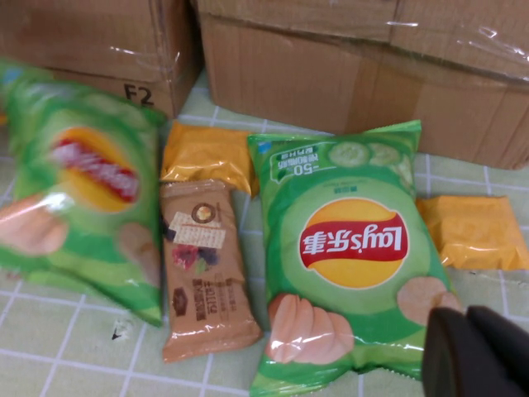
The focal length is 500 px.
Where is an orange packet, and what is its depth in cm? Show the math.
Position in the image: (474, 231)
Endpoints: (472, 269), (473, 197)
Size in pixels = sqrt((473 - 472)**2 + (269 - 197)**2) = 72 px
Real size ~ 5.5 cm
Depth = focal length * real size / size in pixels = 500 * 5.5 / 72 = 38.2 cm
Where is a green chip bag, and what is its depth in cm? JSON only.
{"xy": [357, 280], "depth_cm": 30.1}
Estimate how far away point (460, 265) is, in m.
0.355
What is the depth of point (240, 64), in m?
0.420
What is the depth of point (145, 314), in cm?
32.5
